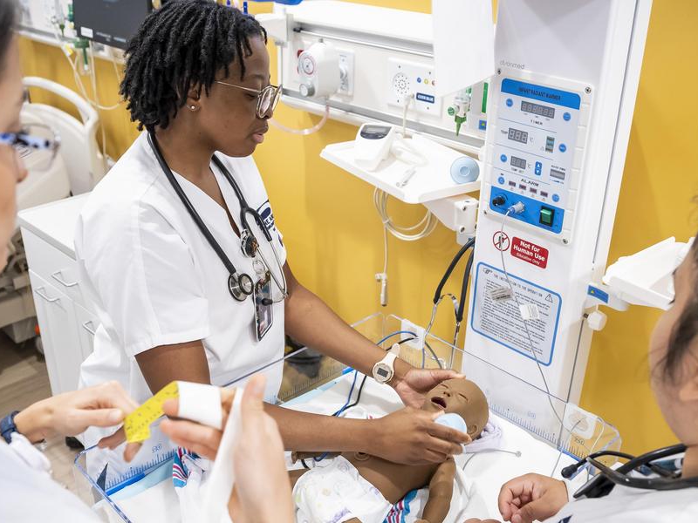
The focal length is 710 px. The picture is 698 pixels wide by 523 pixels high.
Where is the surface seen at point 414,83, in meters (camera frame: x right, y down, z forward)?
(0.18, -0.49, 1.94)

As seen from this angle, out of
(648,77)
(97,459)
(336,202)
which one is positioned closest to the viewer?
(97,459)

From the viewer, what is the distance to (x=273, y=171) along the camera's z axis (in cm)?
262

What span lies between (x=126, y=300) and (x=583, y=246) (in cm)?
92

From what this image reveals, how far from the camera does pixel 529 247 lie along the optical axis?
1.53 metres

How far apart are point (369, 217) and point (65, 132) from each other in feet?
4.98

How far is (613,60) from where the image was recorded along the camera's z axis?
129cm

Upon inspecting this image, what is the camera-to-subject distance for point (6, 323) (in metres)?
3.03

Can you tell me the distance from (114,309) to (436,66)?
30.1 inches

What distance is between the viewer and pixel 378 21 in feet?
6.57

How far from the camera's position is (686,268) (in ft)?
2.88

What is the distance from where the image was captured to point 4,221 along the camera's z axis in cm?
69

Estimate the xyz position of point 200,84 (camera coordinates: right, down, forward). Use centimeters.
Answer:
(-29, -35, 138)

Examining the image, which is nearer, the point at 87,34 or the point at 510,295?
the point at 510,295

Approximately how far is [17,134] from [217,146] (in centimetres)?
79

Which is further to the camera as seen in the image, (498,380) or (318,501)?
(498,380)

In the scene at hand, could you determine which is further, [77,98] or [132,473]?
[77,98]

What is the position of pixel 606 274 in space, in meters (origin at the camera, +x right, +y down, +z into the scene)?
(0.51, 0.03, 1.40)

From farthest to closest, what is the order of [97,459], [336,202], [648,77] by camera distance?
[336,202] → [648,77] → [97,459]

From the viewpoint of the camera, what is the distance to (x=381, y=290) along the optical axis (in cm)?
237

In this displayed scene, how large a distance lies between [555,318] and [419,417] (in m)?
0.38

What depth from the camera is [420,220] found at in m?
2.15

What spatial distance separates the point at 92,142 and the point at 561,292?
7.15ft
